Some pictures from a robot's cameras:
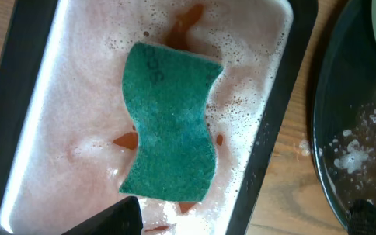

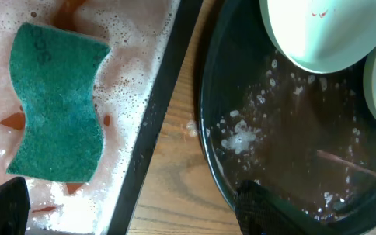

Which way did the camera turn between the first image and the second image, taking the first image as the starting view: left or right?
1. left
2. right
2. right
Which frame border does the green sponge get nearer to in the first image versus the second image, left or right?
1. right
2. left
1. right
